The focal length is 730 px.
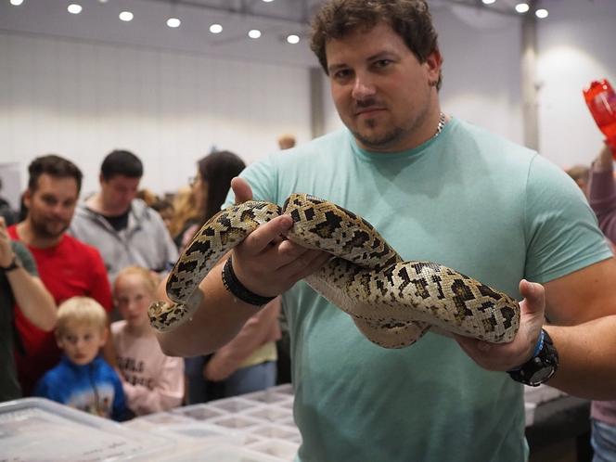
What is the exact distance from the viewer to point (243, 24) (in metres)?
4.53

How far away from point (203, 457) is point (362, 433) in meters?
0.44

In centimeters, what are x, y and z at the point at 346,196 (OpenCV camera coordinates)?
(9, -8, 172)

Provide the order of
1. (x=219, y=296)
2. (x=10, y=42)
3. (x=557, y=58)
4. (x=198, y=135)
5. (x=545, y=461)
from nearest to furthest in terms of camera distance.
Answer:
(x=219, y=296)
(x=10, y=42)
(x=545, y=461)
(x=557, y=58)
(x=198, y=135)

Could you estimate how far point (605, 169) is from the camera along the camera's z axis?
282 cm

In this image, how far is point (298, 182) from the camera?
1.73 meters

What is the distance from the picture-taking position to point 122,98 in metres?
7.02

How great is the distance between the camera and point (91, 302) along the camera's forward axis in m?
3.08

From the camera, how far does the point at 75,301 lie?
10.0ft

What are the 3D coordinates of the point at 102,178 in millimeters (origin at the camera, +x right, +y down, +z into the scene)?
(-1091, -278, 3887)

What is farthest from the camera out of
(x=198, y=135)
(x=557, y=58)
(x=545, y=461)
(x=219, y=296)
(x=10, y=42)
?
(x=198, y=135)

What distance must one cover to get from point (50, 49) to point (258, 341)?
236 cm

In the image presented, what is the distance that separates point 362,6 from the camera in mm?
1660

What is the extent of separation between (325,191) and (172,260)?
8.31 ft

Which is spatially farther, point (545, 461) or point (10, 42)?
point (545, 461)

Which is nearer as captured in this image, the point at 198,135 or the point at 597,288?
the point at 597,288

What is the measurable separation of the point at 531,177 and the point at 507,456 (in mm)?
633

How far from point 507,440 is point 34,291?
1825 mm

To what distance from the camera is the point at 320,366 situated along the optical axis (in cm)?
168

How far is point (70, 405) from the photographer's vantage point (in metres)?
2.84

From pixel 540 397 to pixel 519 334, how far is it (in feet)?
7.11

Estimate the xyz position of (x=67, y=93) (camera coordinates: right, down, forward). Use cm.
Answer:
(-204, -117, 620)
